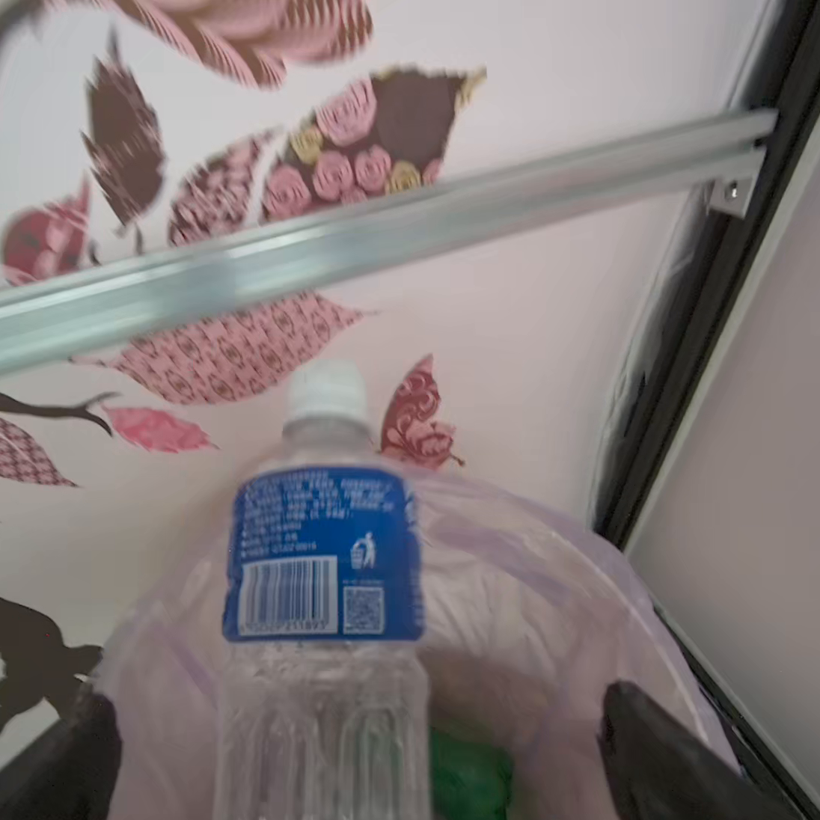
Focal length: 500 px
If a pan meant to centre the bin at pixel (633, 592) went the wrong way, which edge of the view would the bin at pixel (633, 592) drift toward, right or left?
[1] left
[2] right
2
Sharing only one half of the picture, left or right, which half would mostly show the bin at pixel (633, 592)?
[1] left
[2] right
2
